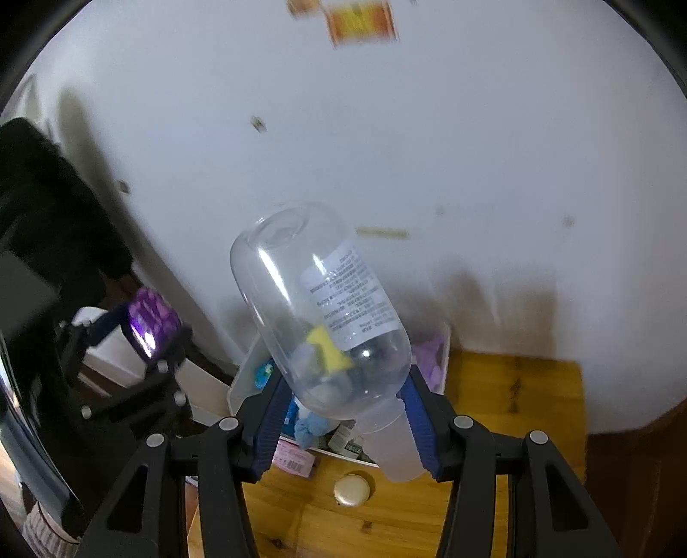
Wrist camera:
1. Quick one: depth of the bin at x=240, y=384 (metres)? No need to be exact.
0.40 metres
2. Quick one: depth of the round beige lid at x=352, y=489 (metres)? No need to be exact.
0.32 metres
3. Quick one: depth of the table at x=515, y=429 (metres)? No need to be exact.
0.34 metres
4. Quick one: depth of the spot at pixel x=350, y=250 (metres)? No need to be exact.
0.11 metres
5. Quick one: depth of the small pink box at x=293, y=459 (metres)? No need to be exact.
0.36 metres
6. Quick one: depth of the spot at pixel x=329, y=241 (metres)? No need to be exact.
0.10 metres
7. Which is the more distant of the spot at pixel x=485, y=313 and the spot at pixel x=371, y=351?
the spot at pixel x=485, y=313
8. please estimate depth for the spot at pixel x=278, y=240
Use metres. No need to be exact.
0.10 metres
